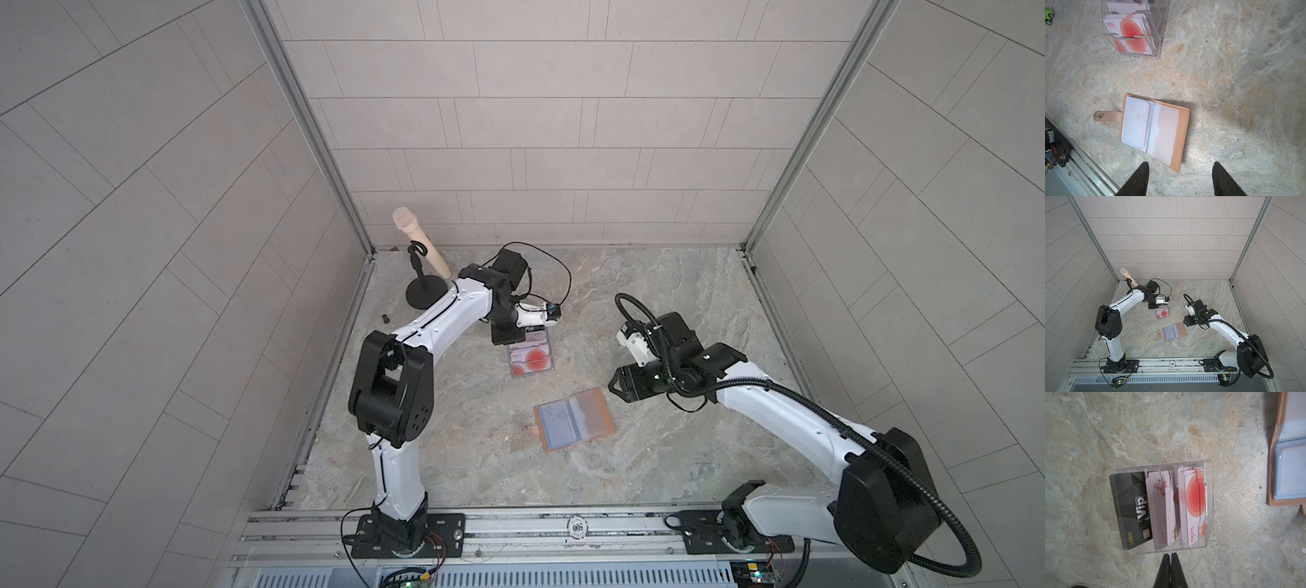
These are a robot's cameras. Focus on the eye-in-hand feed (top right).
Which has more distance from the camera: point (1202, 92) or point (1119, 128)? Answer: point (1119, 128)
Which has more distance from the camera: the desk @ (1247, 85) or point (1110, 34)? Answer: point (1110, 34)
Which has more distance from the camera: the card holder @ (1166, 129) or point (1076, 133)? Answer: point (1076, 133)
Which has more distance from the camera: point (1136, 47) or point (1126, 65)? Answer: point (1126, 65)
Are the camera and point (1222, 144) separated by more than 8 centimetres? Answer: yes
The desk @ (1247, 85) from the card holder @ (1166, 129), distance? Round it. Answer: 15 centimetres
